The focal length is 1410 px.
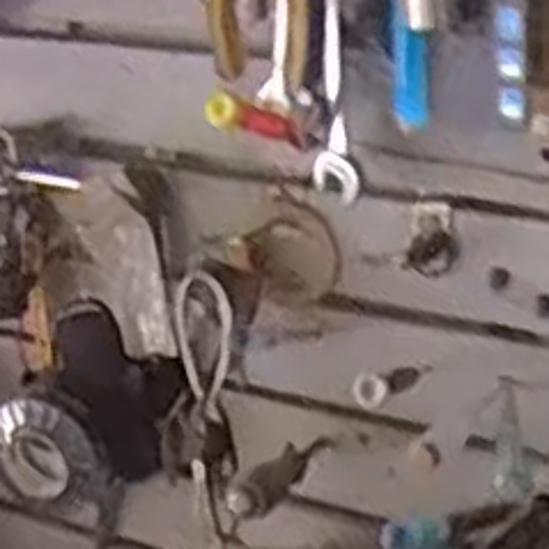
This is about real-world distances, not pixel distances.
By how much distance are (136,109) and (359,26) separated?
18.1 cm

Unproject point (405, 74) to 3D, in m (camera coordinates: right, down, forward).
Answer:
(0.059, -0.090, 0.632)

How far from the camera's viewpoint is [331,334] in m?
0.786

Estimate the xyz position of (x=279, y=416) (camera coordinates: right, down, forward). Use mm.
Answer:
(2, 78, 790)

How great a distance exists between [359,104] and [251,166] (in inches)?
4.49

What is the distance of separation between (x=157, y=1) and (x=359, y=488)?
0.993 ft

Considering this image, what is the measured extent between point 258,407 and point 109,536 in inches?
7.94

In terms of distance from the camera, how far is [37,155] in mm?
834

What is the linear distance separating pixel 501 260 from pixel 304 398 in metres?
0.149

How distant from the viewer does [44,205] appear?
0.842m

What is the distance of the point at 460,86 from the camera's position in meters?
0.638

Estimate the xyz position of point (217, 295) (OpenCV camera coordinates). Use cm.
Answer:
(-3.0, 1.1, 73.3)

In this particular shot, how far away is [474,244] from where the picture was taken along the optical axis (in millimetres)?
711

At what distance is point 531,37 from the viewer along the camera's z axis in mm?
584

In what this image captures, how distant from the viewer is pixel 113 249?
0.790 m

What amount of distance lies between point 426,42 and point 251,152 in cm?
19.4

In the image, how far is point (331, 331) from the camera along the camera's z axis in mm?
786

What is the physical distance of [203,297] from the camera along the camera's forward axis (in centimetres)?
74.9
